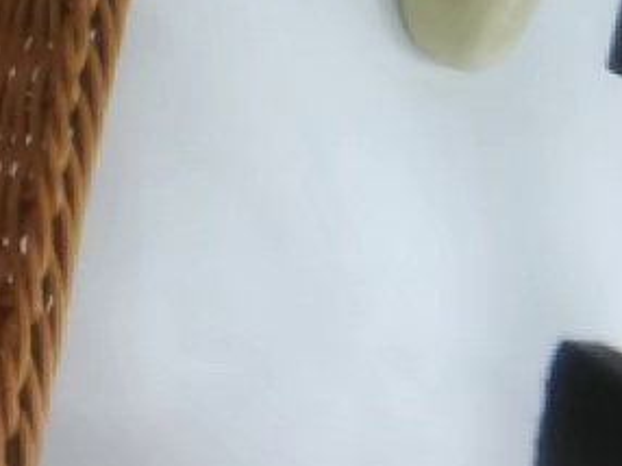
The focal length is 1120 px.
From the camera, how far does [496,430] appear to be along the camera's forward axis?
1.713 feet

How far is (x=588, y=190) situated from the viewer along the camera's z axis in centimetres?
56.2

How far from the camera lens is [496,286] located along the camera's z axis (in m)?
0.514

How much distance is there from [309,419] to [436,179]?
0.380 feet

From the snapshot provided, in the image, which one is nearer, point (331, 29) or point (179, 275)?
point (179, 275)

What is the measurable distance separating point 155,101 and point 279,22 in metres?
0.063

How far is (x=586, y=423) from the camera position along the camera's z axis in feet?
0.385

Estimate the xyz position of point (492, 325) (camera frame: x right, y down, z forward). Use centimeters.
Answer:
(8.0, 4.1, 51.5)

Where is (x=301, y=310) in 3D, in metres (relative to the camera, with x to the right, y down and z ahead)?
(-0.004, 0.029, 0.421)

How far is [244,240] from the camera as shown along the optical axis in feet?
1.302

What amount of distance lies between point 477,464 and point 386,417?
2.79 inches

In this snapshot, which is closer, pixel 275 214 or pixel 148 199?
pixel 148 199

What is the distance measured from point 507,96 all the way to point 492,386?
5.09 inches

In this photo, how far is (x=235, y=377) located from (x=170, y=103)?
0.102 m

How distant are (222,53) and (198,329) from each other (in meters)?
0.096

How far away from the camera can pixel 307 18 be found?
411 millimetres

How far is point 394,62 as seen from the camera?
45.0 centimetres

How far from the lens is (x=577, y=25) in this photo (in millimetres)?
544

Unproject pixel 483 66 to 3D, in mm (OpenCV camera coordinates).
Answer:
(70, -68, 468)

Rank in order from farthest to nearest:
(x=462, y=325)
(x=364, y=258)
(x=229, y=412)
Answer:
(x=462, y=325) > (x=364, y=258) > (x=229, y=412)

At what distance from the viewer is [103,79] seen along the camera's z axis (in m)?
0.238

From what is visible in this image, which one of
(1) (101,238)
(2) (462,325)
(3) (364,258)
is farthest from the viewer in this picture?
(2) (462,325)

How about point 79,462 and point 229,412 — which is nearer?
point 79,462
